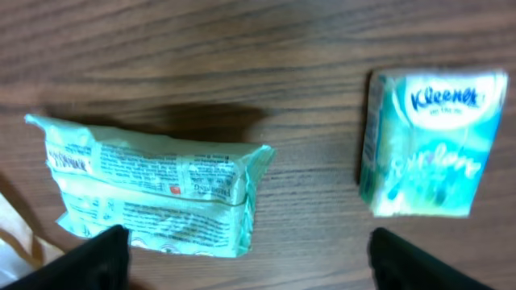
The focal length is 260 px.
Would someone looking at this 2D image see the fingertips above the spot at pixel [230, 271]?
Yes.
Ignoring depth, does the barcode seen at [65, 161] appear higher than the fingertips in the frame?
Yes.
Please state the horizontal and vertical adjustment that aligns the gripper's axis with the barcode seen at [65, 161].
3.9 in to the left / 0.2 in up.
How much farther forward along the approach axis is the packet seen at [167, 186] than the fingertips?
Approx. 1.5 in.
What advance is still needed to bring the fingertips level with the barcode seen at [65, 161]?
Approx. 1.9 in.
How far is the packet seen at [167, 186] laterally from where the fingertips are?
1.8 in to the left.
